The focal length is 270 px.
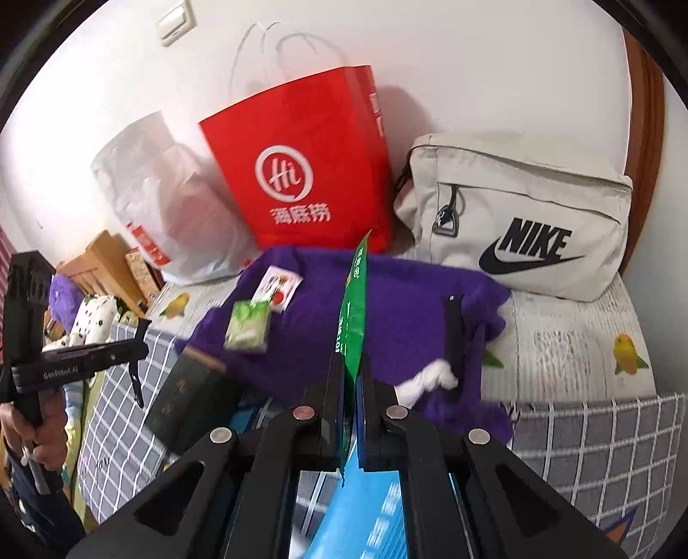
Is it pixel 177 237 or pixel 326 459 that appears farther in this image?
pixel 177 237

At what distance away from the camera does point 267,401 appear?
10.74 inches

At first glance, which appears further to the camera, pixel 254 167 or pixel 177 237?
pixel 177 237

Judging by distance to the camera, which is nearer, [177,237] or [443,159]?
[443,159]

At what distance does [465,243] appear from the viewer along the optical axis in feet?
0.95

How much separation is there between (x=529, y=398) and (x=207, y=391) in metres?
0.33

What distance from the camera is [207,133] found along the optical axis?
29.0cm

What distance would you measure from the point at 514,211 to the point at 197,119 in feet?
1.85

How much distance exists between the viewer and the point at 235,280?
0.45m

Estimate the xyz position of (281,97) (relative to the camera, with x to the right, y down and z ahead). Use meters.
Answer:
(-0.079, -0.226, 0.238)

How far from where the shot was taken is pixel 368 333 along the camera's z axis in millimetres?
311

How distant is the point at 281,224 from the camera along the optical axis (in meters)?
0.39

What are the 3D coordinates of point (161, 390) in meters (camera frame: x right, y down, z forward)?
(-0.223, 0.116, 0.239)

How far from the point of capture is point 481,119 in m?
0.30

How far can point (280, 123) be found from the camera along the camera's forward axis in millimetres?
264

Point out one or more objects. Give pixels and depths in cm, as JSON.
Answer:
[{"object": "blue tissue pack", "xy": [366, 508], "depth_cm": 14.0}, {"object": "beige Nike bag", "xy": [525, 223], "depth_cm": 24.5}, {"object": "crumpled white tissue", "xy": [430, 379], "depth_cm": 22.8}, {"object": "green packet", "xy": [353, 309], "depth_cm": 12.5}, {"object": "purple cloth", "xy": [387, 301], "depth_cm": 33.7}]

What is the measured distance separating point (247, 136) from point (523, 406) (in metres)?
0.44

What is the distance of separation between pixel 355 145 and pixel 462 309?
226 mm
